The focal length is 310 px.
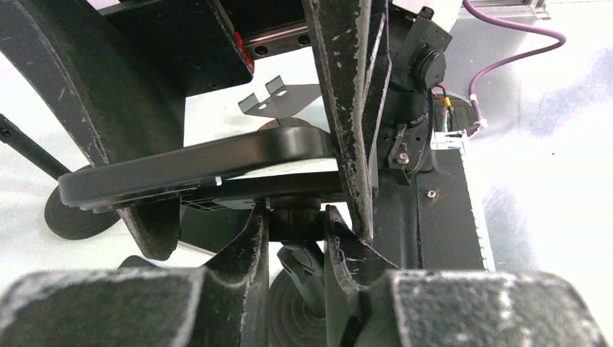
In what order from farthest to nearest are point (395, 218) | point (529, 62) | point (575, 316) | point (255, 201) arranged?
point (529, 62) > point (395, 218) > point (255, 201) > point (575, 316)

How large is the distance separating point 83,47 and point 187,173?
0.068m

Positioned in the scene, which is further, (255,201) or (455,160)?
(455,160)

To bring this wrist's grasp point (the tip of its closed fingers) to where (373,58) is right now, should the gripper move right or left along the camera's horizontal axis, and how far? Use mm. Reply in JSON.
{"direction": "right", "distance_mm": 25}

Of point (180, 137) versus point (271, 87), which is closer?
point (180, 137)

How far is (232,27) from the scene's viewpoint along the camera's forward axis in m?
0.128

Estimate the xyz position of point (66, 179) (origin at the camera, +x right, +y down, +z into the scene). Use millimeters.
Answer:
(-60, 1, 76)

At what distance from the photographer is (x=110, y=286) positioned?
33mm

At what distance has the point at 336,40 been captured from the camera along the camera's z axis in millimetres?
79

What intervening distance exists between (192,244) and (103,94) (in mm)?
278

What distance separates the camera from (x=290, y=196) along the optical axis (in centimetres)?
12.2

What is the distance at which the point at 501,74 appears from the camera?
46.4cm

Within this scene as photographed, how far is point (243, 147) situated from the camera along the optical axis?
0.209 feet

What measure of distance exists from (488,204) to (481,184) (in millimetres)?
26

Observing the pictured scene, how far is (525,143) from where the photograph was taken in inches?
15.15

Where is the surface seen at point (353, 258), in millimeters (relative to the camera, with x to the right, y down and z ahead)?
(12, 23, 84)

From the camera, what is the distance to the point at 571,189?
340 mm

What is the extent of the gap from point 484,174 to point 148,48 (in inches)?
14.44

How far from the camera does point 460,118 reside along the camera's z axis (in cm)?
41.9

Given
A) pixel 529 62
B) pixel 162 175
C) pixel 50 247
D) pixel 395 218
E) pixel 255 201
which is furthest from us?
pixel 529 62

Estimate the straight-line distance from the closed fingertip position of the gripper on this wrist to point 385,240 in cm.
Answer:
20.8

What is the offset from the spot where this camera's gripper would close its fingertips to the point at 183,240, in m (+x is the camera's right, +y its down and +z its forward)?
(-0.142, 0.058, 0.207)

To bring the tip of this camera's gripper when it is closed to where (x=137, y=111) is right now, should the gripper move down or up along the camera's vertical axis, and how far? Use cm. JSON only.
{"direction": "up", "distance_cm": 4.1}

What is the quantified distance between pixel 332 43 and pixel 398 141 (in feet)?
1.062

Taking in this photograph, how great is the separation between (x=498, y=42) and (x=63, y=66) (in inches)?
23.75

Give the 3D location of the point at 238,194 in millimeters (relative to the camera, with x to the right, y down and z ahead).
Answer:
(-27, 8, 121)
